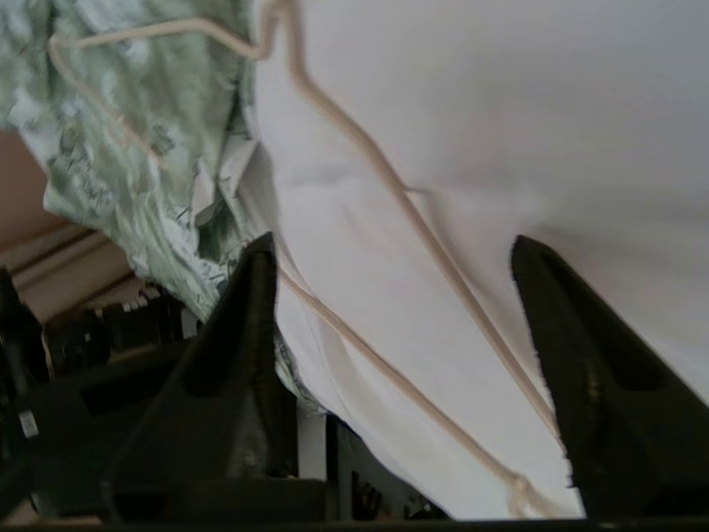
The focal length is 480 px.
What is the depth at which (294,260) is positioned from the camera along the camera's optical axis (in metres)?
0.212

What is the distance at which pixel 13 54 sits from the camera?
42.5 centimetres

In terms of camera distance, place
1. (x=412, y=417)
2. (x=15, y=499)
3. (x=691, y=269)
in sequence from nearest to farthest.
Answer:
1. (x=691, y=269)
2. (x=412, y=417)
3. (x=15, y=499)

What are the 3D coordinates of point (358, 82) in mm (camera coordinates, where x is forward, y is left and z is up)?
(119, -1, 46)

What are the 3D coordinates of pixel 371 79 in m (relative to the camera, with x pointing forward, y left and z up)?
(0.115, -0.004, 0.045)

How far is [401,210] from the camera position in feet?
0.455

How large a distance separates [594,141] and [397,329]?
0.358 ft

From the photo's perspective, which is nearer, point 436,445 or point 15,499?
point 436,445

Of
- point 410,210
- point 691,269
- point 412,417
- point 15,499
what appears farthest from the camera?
point 15,499

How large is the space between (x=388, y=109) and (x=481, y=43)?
0.105 ft

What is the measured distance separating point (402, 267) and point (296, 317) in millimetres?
111

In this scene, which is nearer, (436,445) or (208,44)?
(208,44)

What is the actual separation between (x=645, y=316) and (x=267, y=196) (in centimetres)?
14.0

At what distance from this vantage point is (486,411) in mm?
173

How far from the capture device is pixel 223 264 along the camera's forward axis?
26.5 cm

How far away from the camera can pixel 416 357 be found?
184 millimetres

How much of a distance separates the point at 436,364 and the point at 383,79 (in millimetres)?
107

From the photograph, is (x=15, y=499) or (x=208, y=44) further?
(x=15, y=499)

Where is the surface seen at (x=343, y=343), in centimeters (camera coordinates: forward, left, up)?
(22.3, 0.5, -3.6)

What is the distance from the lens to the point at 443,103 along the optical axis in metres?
0.104

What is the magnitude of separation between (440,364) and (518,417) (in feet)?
0.105

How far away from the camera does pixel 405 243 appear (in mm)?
148

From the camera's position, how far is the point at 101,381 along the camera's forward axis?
498mm
